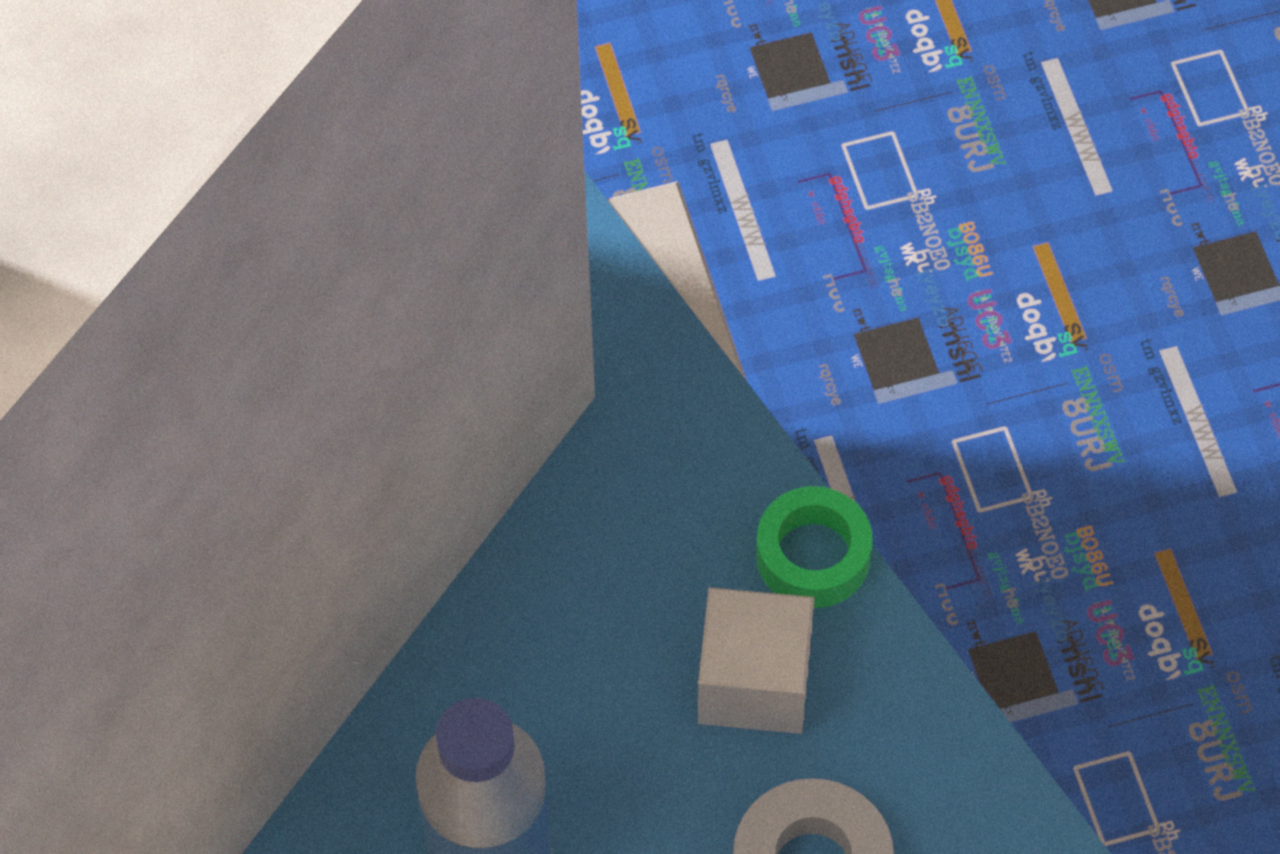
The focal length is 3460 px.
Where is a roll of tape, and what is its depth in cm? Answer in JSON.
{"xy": [819, 513], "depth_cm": 152.3}
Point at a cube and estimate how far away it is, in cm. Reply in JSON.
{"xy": [755, 660], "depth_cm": 145.3}
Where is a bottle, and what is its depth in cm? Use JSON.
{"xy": [482, 785], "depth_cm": 134.8}
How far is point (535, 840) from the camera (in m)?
1.399
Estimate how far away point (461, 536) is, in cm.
150.1
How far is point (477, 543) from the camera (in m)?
1.526
